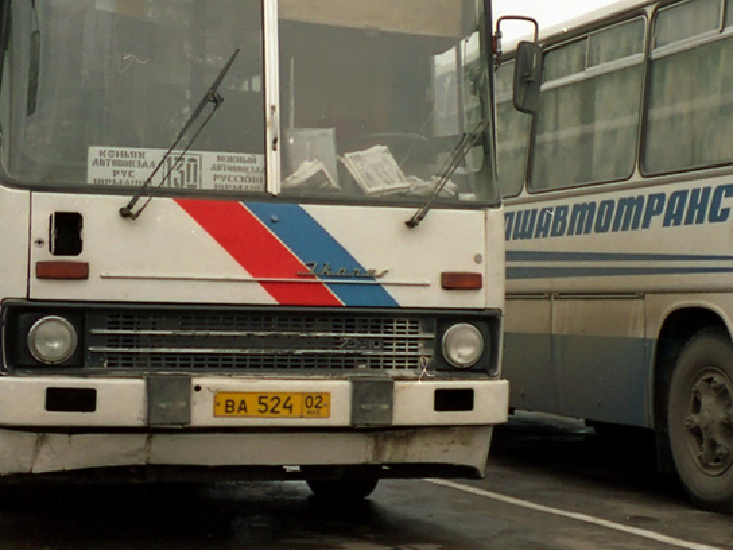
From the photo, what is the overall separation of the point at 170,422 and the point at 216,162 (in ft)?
4.20

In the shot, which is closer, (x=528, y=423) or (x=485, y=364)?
(x=485, y=364)

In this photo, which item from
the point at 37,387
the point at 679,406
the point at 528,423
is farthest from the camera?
the point at 528,423

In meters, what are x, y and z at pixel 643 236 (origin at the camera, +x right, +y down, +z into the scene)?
(1.83, -0.25, 11.12)

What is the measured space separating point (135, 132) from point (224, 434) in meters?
1.50

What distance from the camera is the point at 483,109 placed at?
8.72 metres

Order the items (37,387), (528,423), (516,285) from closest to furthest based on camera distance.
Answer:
(37,387) → (516,285) → (528,423)

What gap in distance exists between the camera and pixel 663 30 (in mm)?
11161

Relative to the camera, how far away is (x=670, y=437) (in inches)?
420

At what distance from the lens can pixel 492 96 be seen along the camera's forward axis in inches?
345

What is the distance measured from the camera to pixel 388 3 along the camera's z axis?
28.5ft

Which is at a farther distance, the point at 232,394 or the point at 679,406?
the point at 679,406

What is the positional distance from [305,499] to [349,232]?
2.89m

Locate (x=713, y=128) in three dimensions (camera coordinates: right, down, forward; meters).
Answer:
(2.16, -0.91, 10.45)

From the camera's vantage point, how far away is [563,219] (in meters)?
12.5

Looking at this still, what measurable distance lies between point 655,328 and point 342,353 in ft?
10.4

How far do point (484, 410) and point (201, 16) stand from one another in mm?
2403

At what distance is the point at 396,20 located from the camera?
8.67 m

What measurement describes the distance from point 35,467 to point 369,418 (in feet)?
5.16

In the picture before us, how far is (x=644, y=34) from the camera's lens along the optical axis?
11439 mm

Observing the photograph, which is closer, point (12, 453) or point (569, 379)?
point (12, 453)

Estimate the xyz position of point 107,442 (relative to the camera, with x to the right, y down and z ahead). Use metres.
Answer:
(-1.21, 0.78, 8.05)

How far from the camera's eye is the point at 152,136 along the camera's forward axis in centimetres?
819
